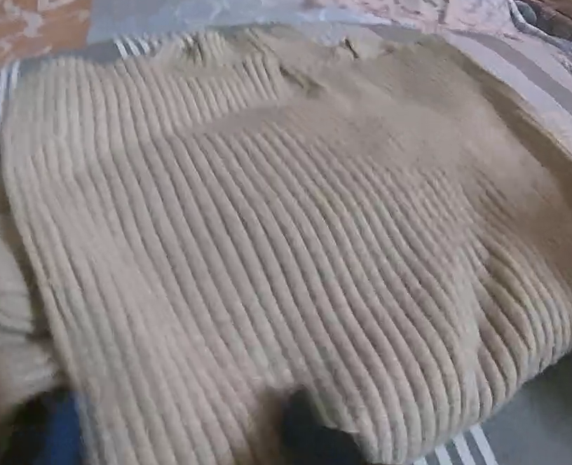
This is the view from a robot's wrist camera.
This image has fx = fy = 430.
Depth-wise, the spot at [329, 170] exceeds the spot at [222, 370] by 6.8 centimeters.
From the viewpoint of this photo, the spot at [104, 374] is 10.6 centimeters away.
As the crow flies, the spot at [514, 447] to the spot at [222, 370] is 12.4 centimeters.
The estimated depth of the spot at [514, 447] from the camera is 14.0 centimeters.
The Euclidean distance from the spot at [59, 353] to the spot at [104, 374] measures 1.7 centimeters.
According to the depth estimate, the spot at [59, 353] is 10.9 centimeters from the camera.
